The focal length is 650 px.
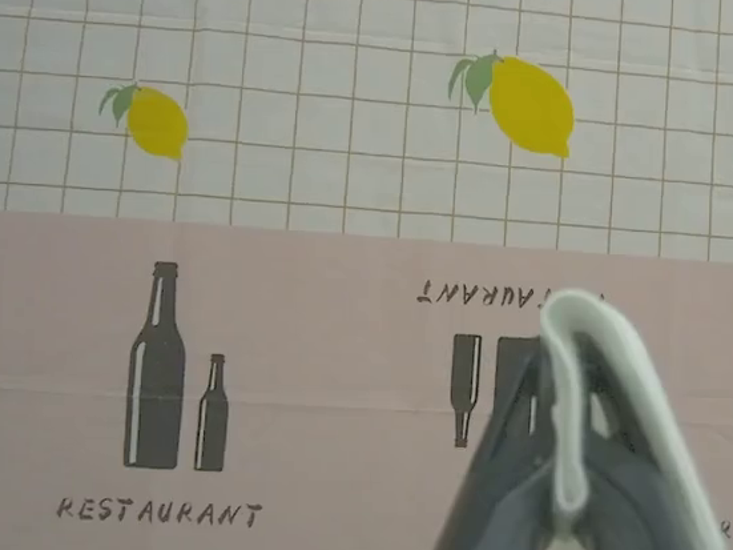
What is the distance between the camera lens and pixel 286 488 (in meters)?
0.601

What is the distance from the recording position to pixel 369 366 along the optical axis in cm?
60.0

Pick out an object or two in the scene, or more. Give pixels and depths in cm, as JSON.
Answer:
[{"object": "lemon-and-bottle printed cloth", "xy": [220, 121], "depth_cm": 63.9}]

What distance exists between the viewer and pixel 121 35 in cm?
65.8

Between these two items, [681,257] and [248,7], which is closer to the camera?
[681,257]

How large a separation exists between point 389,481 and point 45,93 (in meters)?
0.458

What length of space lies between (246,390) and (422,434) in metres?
0.159

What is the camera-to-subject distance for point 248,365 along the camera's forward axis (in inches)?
24.26

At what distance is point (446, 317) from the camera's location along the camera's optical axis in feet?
1.950

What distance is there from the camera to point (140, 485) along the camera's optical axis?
2.034ft

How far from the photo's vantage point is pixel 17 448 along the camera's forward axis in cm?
63.8

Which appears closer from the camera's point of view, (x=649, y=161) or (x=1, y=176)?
(x=649, y=161)

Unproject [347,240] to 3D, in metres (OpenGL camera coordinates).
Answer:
(-0.015, 0.032, -0.613)

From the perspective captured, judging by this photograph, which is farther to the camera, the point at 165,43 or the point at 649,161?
the point at 165,43

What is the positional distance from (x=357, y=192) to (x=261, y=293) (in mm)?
124

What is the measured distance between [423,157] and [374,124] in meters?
0.054

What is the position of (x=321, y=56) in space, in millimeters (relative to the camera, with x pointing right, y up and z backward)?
(-38, 199, -632)

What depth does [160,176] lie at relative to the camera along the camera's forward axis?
0.642 metres
